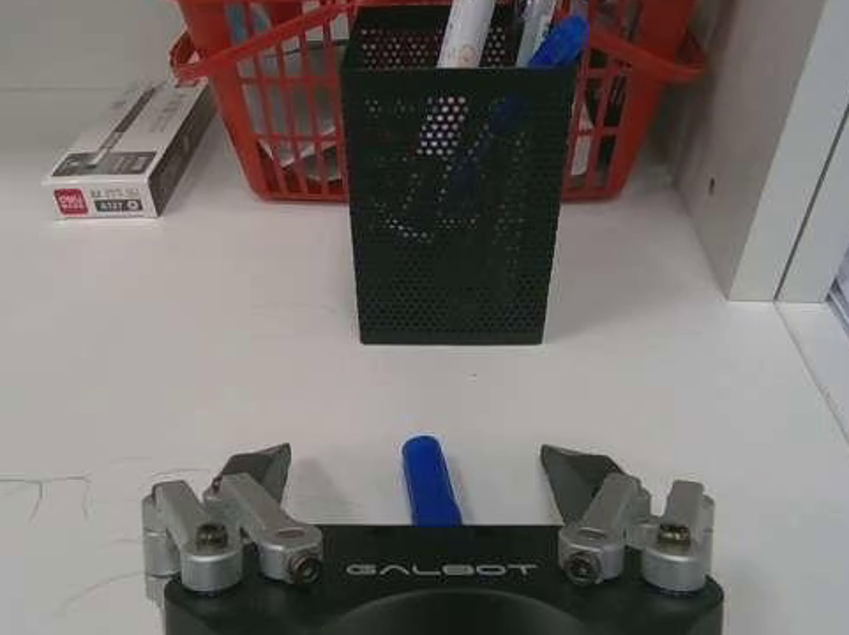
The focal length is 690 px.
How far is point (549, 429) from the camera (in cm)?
23.6
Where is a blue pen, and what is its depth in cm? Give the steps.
Position in the image: (428, 482)
Edges: (407, 486), (450, 478)
Size in the image = √((450 − 407)² + (486 − 478)²) = 44 px
Physical size ≈ 1.3 cm
Distance from the camera = focal length × physical size / size in the image = 690 × 1.3 / 44 = 20.4 cm
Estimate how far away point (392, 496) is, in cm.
21.8
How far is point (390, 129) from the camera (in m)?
0.219
